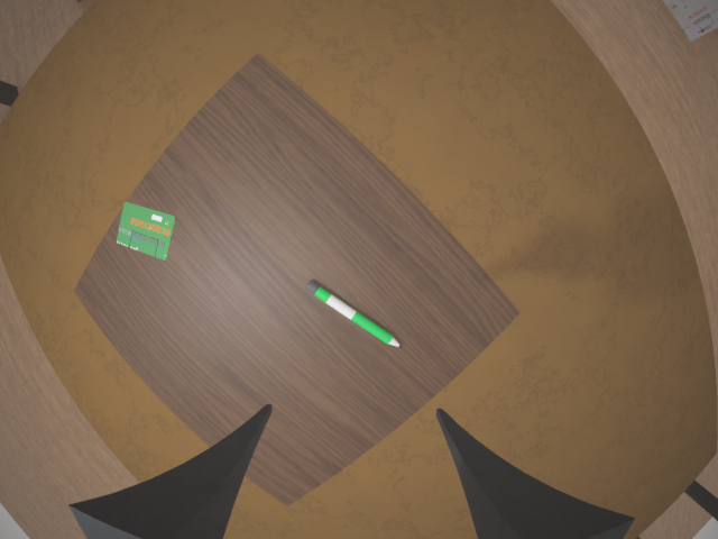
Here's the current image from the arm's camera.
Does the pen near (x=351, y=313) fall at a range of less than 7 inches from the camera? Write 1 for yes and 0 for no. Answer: 0
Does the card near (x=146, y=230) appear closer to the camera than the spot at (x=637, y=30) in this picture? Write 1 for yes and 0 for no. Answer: 1
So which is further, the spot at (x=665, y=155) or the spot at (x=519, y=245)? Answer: spot at (x=665, y=155)
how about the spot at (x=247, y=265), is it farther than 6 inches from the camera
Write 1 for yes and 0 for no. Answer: 1
